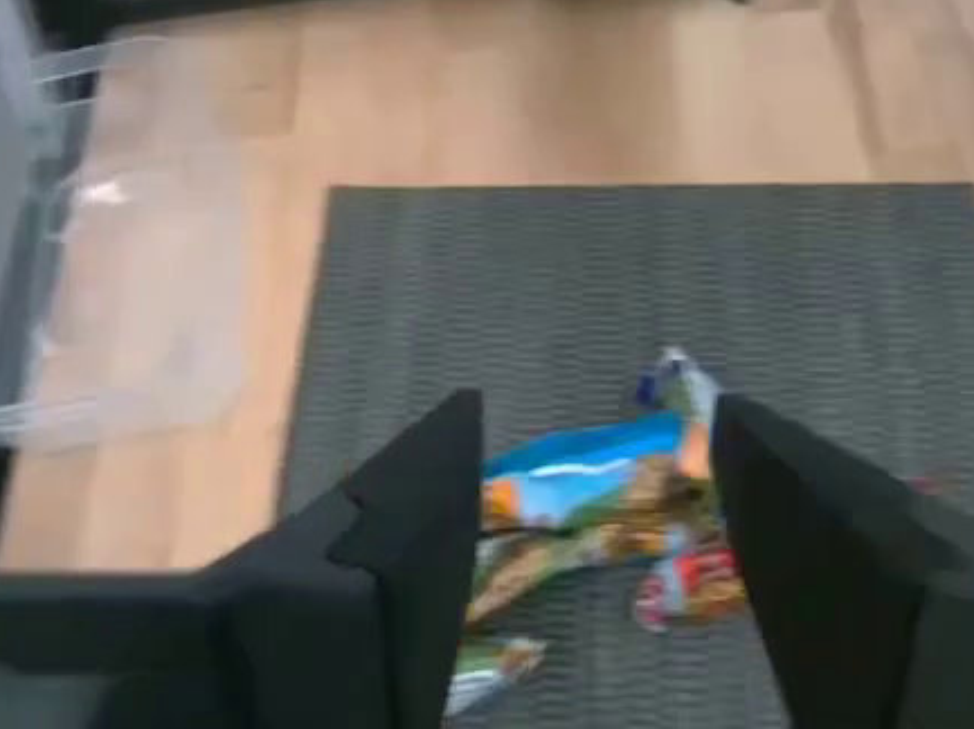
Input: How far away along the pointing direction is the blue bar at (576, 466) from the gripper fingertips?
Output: ~17.6 centimeters
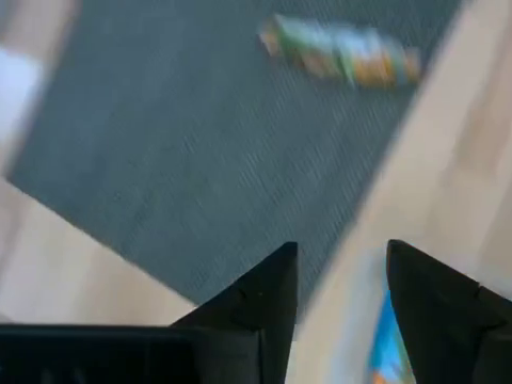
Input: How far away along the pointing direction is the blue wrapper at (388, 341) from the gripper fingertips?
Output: ~12.3 centimeters
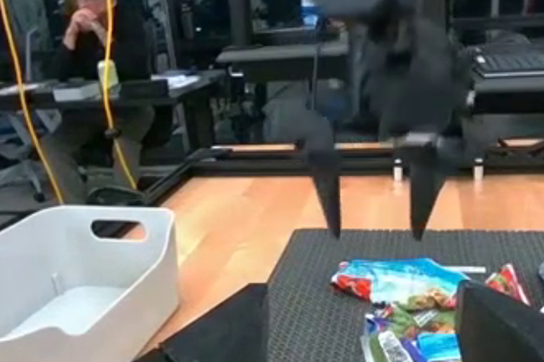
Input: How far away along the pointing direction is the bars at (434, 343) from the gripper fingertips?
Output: ~20.9 centimeters
